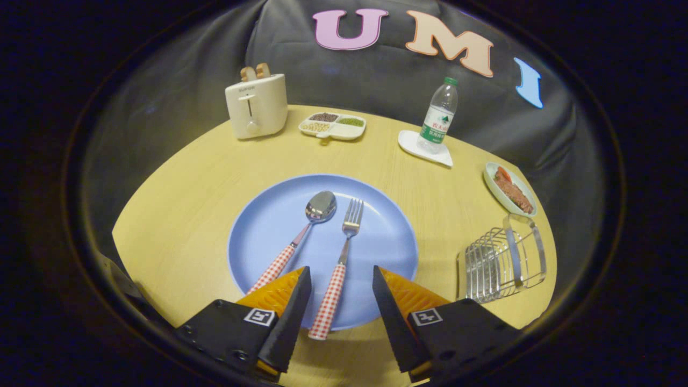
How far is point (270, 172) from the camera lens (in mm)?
284

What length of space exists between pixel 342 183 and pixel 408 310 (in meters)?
0.203

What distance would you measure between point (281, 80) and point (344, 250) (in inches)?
17.57

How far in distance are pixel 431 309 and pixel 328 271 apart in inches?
5.09

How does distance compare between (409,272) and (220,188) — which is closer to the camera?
(409,272)

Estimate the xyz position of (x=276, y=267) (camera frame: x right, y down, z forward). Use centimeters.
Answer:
(-6.7, 7.3, 14.6)

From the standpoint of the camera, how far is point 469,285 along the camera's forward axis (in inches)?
5.77

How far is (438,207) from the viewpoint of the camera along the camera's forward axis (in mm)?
265

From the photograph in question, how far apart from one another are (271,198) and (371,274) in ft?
0.541

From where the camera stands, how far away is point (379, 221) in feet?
0.734

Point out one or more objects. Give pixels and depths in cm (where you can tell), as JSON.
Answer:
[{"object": "cream toaster", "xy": [257, 105], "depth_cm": 28.8}, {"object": "round wooden table", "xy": [183, 215]}, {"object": "blue plate", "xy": [269, 226], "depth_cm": 20.2}, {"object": "white coaster", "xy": [424, 149], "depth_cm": 38.0}, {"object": "fork", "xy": [337, 273], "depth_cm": 15.8}, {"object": "plastic water bottle", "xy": [439, 115]}]

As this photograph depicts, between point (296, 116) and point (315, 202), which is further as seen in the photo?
point (296, 116)

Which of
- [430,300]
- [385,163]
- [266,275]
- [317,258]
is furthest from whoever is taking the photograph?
[385,163]

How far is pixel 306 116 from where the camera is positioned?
1.537 feet

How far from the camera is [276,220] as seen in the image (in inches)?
8.24

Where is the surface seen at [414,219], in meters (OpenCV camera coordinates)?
(0.098, 0.031, 0.244)

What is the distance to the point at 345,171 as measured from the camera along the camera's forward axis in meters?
0.303

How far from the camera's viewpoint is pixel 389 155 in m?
0.353
